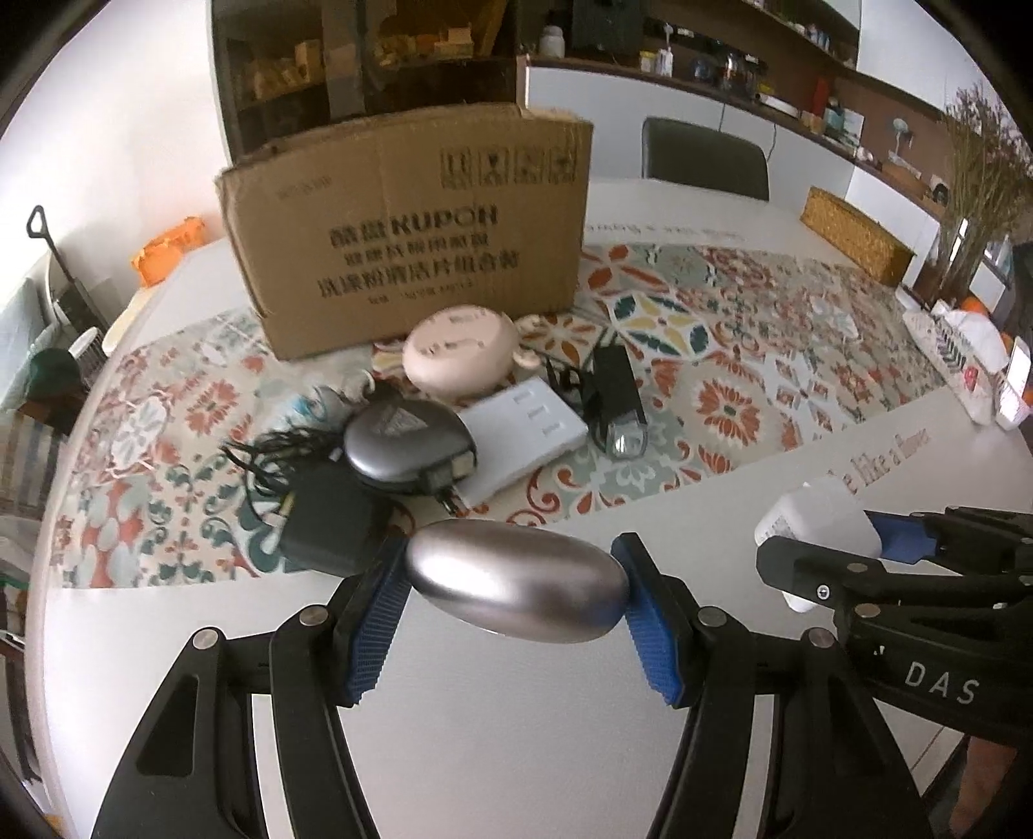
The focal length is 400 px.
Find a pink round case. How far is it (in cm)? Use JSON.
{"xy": [462, 352], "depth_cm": 21.7}
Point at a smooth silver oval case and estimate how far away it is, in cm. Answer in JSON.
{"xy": [519, 585], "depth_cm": 9.2}
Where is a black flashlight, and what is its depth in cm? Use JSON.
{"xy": [616, 401], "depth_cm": 20.9}
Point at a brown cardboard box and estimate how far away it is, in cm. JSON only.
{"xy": [414, 220], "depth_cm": 20.7}
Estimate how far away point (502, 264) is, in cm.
24.9
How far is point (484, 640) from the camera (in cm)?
15.9
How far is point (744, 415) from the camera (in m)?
0.242
